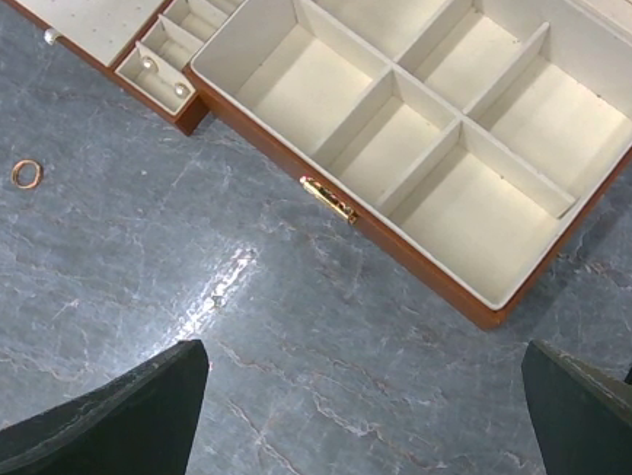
### Estimate the distance between the camera and point (463,214). (in meters) Answer in JSON.
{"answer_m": 0.354}

### Camera-to-point (452,32) range? (in meters) Answer in JSON.
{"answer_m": 0.380}

### How far is point (452,32) away from point (430,321)? (in meters) Answer in JSON.
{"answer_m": 0.192}

### Please give distance of point (6,188) from point (332,235). (in meters) Answer in JSON.
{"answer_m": 0.225}

### Depth reading at point (6,188)? (in meters) Answer in JSON.
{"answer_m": 0.408}

